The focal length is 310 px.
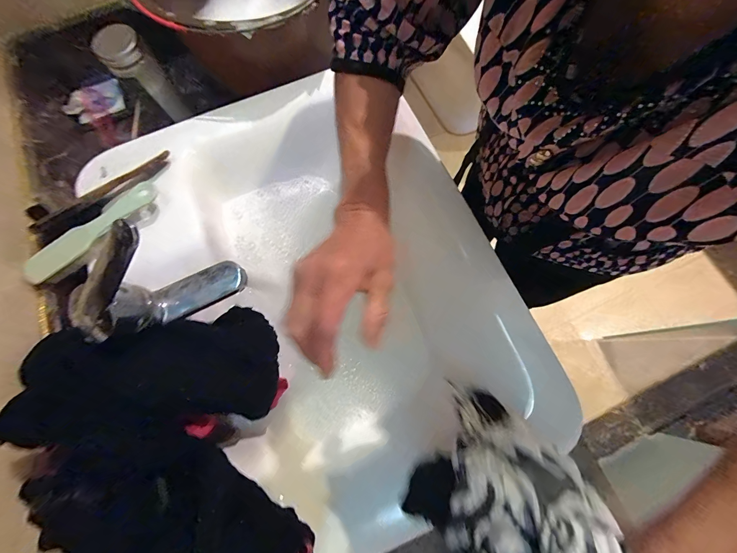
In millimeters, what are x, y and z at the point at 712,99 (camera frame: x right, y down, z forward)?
(172, -88, 156)

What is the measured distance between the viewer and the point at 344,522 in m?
0.282

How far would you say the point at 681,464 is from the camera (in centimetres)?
78.1

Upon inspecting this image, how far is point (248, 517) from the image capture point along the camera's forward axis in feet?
0.806

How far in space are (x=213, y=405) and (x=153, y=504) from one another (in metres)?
0.076

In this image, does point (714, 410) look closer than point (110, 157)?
No

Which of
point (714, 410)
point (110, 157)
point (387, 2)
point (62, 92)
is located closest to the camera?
point (387, 2)

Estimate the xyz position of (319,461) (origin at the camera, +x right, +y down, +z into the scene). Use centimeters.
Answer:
(-5.4, 20.2, 34.0)

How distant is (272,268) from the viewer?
426 millimetres

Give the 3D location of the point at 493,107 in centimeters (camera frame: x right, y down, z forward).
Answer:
(10.9, -14.7, 27.1)

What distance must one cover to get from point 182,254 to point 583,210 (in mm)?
422

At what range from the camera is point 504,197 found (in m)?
0.382

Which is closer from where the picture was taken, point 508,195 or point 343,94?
point 343,94

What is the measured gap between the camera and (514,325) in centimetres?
33.8

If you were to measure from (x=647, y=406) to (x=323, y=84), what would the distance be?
1168 mm

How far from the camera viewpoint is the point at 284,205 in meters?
0.453

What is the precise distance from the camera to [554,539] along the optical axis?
14.5 centimetres

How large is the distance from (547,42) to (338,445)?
39.7 centimetres

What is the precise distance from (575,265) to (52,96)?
781mm

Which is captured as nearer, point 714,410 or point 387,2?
point 387,2

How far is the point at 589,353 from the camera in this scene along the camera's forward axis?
3.185 feet

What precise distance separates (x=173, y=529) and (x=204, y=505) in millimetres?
23

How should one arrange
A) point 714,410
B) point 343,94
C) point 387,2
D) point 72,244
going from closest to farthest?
point 387,2
point 343,94
point 72,244
point 714,410
